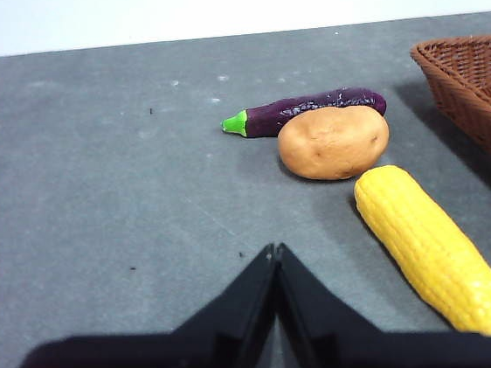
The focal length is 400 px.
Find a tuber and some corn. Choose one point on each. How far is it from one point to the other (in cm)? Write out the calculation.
Tuber: pixel (335, 143), depth ≈ 31.1 cm
Corn: pixel (428, 247), depth ≈ 23.2 cm
Offset across the image ≈ 8.0 cm
Depth offset = 31.1 − 23.2 = 7.9 cm
Total distance = √(offset across the image² + depth offset²) = √(8.0² + 7.9²) = 11.2 cm
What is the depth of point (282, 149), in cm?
32.9
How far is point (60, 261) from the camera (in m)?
0.277
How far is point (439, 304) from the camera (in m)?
0.225
